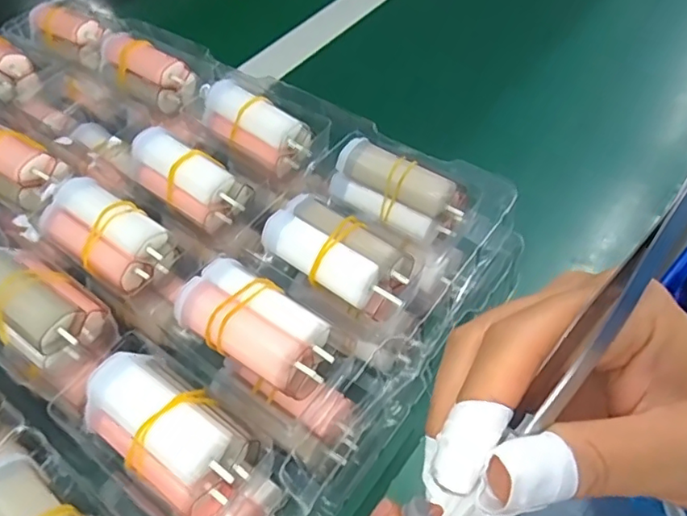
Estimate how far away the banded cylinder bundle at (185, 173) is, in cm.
29.3
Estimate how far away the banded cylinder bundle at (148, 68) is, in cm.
35.5
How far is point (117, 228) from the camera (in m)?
0.26
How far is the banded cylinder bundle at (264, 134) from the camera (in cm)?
31.5
